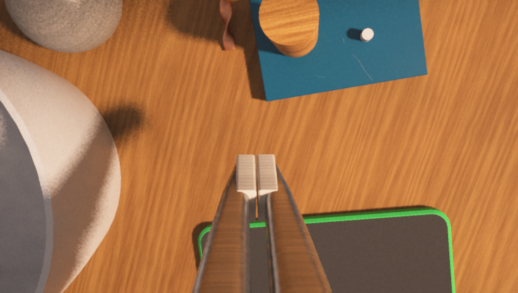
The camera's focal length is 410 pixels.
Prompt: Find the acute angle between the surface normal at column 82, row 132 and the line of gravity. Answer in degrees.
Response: 81 degrees.

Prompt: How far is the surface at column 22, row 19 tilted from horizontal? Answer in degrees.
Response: 38 degrees.

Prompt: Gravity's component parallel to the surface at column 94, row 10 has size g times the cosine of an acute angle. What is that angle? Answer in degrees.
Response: 27 degrees.

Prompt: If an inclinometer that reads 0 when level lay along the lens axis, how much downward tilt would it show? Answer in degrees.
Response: 79 degrees.

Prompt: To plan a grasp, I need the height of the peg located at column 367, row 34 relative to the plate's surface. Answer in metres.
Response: 0.009 m.

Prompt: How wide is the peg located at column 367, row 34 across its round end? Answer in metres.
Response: 0.006 m.

